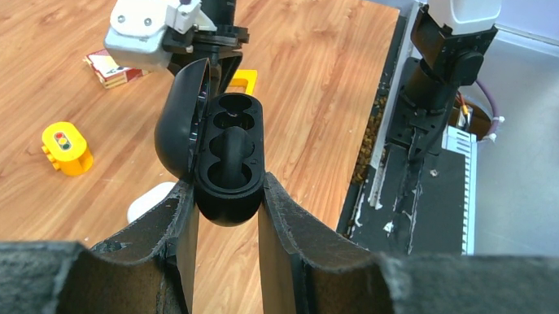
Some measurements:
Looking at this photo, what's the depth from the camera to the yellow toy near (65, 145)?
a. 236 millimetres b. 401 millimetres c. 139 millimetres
b. 401 millimetres
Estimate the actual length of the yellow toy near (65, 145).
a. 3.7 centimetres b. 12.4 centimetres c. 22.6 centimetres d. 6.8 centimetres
d. 6.8 centimetres
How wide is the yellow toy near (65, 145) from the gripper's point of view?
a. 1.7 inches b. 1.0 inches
a. 1.7 inches
